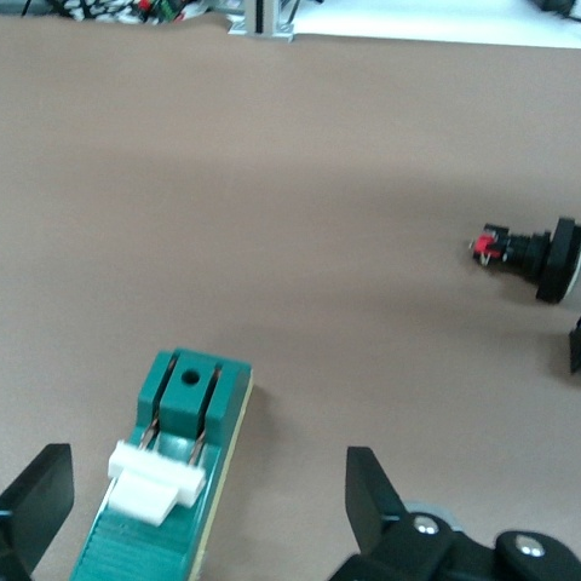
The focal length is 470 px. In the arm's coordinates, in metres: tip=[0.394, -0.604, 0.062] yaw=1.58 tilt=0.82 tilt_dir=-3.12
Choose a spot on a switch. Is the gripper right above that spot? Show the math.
Switch: at (144, 487)
Spot straight below the gripper: (218, 529)
Gap right in the image ~ -0.027 m
Gap up in the image ~ 0.003 m
Image right, in the arm's axes = (cos(yaw), sin(yaw)) = (cos(1.58), sin(1.58)) = (-0.009, 1.000)
Image up, in the arm's axes = (-sin(yaw), cos(yaw)) = (-1.000, -0.009)
Move = gap right * image right + gap up * image up = -0.027 * (-0.009, 1.000) + 0.003 * (-1.000, -0.009) = (-0.003, -0.027) m
New position = tip + move = (0.394, -0.604) + (-0.003, -0.027) = (0.391, -0.631) m
Distance to move = sqrt((-0.003)**2 + (-0.027)**2) = 0.027 m
Lined up (within 0.02 m)? 0.027 >= 0.02, so no
